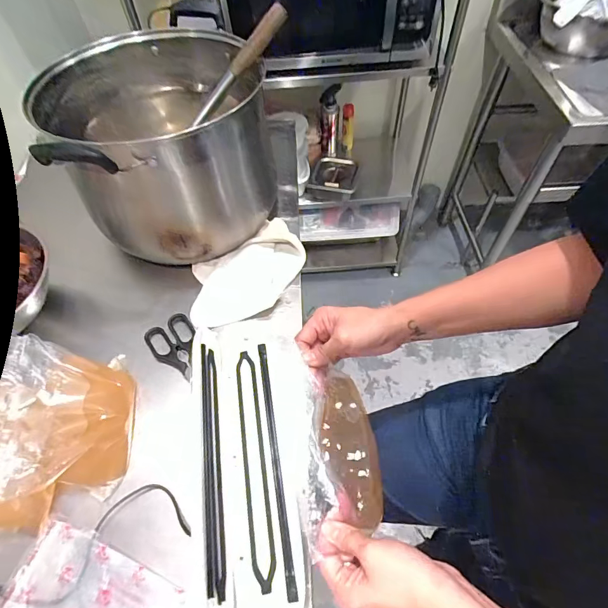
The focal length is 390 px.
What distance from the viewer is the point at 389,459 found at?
1.653 ft

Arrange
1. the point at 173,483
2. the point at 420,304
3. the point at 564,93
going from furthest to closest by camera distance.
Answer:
the point at 564,93 > the point at 173,483 > the point at 420,304

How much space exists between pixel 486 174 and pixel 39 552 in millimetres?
1714

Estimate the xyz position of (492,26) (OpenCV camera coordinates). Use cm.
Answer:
(55.3, -81.2, 114.9)

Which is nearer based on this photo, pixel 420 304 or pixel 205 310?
pixel 420 304

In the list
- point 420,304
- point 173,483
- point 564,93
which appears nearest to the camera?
point 420,304

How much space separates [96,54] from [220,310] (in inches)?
16.98

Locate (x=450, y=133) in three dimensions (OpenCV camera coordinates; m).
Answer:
(0.555, -0.643, 1.480)

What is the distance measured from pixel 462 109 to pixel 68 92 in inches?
50.70

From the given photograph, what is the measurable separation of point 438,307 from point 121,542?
0.436m

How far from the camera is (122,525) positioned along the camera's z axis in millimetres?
451

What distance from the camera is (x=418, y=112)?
1442 millimetres

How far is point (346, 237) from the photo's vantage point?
1.376 metres

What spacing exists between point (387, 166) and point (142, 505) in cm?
151.9

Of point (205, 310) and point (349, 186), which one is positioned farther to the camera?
point (349, 186)

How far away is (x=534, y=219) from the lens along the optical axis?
1676mm

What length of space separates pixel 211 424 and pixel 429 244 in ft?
4.588

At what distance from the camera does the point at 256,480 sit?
1.470 feet

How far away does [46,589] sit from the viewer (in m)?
0.419

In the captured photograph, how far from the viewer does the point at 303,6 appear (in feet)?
3.168

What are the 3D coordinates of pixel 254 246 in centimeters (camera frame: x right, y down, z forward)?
(-8.5, -9.9, 67.5)

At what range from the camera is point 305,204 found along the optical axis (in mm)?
1311

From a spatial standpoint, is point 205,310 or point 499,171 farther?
point 499,171
